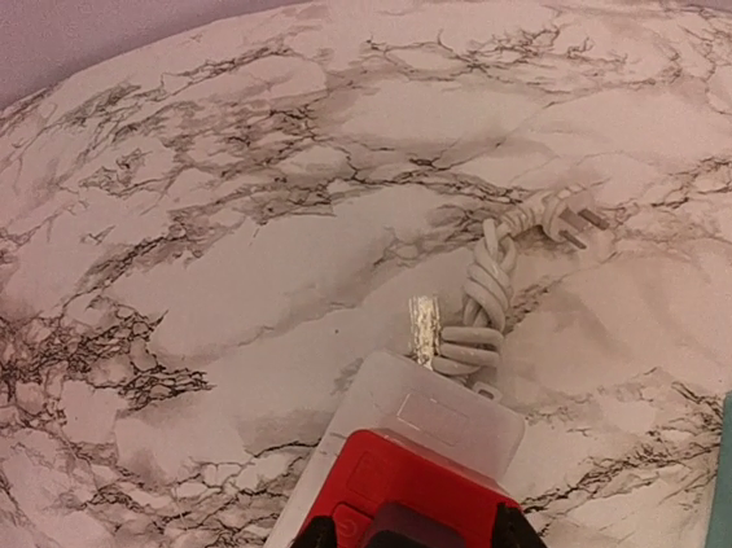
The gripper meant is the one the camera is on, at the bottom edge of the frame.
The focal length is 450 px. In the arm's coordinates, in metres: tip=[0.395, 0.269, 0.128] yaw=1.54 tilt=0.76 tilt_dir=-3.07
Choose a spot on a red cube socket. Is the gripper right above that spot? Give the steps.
Red cube socket: at (381, 472)
Going straight down, the gripper lands at: (409, 533)
Offset right in the image ≈ -0.011 m
Offset up in the image ≈ 0.013 m
Image right, in the arm's axes = (cos(yaw), sin(yaw)) = (cos(1.54), sin(1.54)) = (0.031, 1.000)
Image up, in the arm's axes = (-sin(yaw), cos(yaw)) = (-1.000, 0.031)
Move = offset right × image right + offset up × image up = -0.011 × (0.031, 1.000) + 0.013 × (-1.000, 0.031) = (-0.013, -0.011) m
Target = tip + move = (0.395, 0.269) + (-0.013, -0.011) = (0.382, 0.258) m
Distance to move = √((-0.013)² + (-0.011)²) = 0.017 m
Lined up (within 0.02 m)? 0.017 < 0.02, so yes
